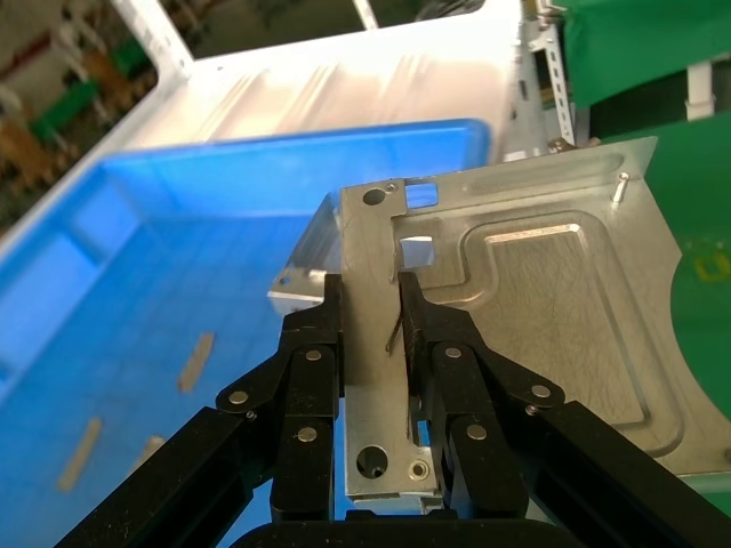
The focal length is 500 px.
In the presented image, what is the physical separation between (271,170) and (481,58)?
27.5 cm

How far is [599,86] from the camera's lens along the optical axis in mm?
1360

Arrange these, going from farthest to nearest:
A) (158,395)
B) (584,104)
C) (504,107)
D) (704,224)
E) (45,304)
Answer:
(584,104) → (704,224) → (504,107) → (45,304) → (158,395)

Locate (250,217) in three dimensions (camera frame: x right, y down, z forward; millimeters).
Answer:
(-103, -51, 441)

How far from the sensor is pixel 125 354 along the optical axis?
35.5cm

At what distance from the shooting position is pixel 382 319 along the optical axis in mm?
158

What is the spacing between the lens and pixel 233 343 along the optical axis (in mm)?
339

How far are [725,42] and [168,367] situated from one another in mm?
1441

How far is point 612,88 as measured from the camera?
1353mm

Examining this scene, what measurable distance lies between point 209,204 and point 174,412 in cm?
20.7

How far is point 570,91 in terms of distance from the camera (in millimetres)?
1435

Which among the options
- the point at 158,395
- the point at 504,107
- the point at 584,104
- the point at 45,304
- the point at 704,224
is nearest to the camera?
the point at 158,395

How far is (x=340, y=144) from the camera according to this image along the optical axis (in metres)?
0.372

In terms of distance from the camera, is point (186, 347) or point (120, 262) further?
point (120, 262)

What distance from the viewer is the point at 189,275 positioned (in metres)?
0.403

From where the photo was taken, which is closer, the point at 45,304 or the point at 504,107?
the point at 45,304

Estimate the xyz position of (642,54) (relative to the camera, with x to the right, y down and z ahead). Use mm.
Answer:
(690, -550, 1281)

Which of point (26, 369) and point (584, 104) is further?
point (584, 104)

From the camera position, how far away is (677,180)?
0.675 metres

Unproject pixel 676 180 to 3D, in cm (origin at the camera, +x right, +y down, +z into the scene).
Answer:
(40.9, -12.3, 67.6)

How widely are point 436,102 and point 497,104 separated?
0.070 m

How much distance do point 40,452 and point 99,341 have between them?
89mm

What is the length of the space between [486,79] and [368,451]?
46.1cm
